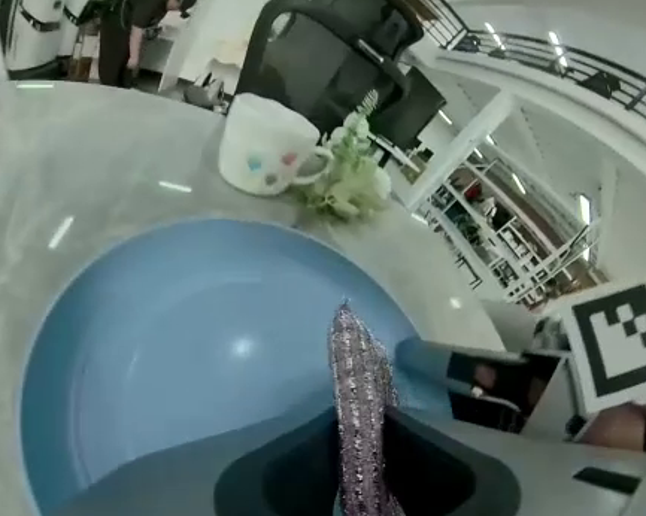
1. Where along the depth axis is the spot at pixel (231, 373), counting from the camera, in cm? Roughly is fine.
12
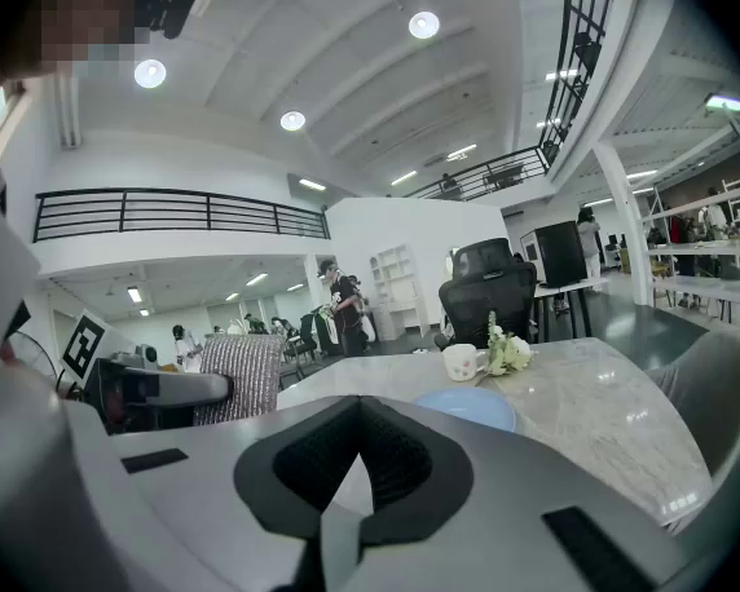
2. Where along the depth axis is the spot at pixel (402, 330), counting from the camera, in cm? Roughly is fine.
433
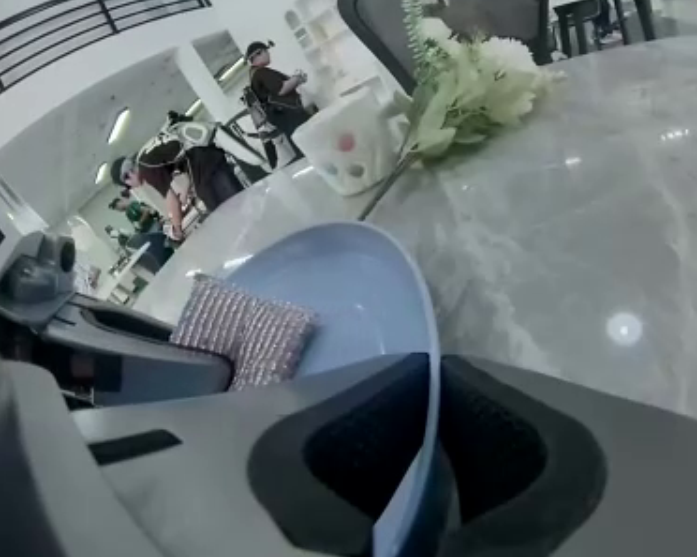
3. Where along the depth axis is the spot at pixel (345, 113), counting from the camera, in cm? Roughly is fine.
24
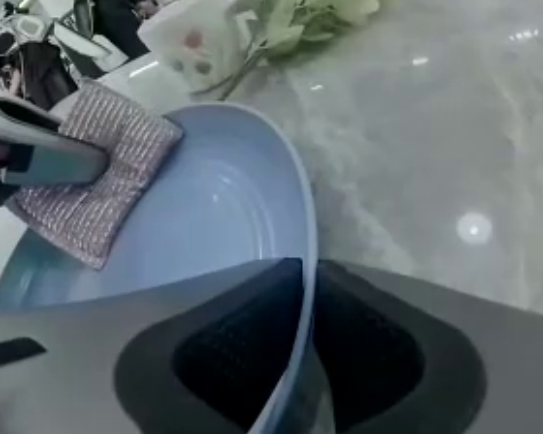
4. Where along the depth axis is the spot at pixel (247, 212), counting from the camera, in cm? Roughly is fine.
16
